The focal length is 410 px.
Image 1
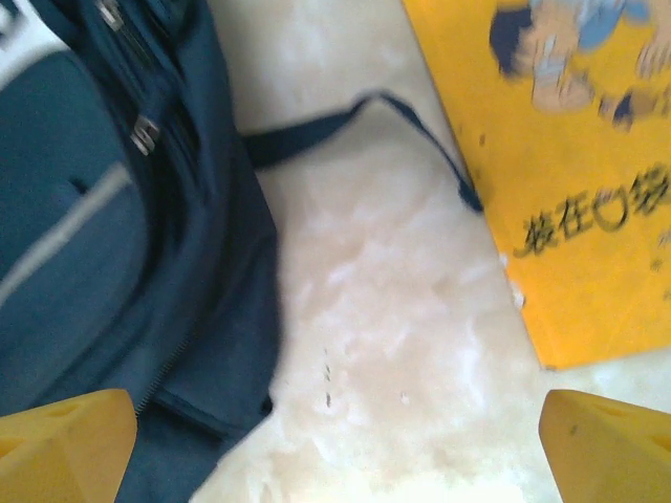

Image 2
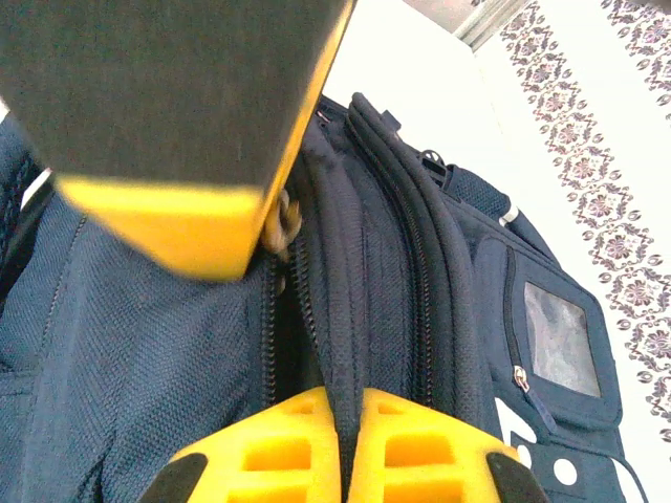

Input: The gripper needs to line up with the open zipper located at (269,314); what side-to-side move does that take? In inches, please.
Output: Measured sideways from the fingers, the position of the open zipper located at (269,314) is 0.7 inches left.
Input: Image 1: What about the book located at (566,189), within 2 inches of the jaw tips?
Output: no
